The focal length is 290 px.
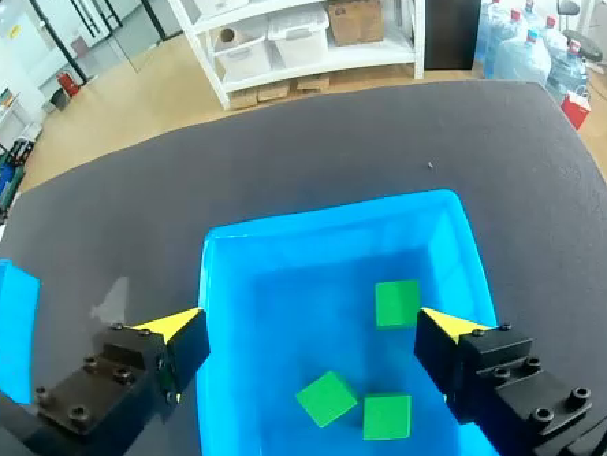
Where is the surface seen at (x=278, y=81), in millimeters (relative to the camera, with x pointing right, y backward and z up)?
(-151, -1461, 810)

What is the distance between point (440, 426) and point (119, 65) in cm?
418.2

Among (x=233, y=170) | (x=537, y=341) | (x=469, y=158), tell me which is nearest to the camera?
(x=537, y=341)

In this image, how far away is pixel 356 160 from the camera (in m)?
0.279

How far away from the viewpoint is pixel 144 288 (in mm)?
274

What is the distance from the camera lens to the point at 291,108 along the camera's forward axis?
336 mm

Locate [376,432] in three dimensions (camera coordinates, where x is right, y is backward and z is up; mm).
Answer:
(42, -141, -126)

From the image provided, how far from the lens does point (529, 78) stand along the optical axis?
0.818 metres

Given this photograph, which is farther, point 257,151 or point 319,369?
point 257,151

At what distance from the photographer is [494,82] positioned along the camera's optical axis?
0.921 feet

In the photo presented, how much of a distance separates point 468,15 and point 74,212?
1.687m

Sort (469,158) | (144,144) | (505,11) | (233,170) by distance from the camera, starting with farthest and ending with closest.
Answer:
1. (505,11)
2. (144,144)
3. (233,170)
4. (469,158)

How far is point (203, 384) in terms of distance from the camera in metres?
0.150

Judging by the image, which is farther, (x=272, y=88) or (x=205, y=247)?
(x=272, y=88)

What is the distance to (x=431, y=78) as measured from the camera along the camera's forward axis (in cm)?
128.1

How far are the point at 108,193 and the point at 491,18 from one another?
1672 millimetres

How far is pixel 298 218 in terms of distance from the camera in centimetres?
18.0

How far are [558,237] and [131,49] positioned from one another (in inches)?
157.69

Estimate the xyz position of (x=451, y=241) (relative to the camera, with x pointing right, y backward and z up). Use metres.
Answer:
(0.092, -0.164, -0.009)

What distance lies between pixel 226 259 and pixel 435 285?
0.155 m

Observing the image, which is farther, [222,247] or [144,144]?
[144,144]

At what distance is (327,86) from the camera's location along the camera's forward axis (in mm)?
1405

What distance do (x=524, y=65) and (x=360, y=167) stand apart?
119.3 centimetres
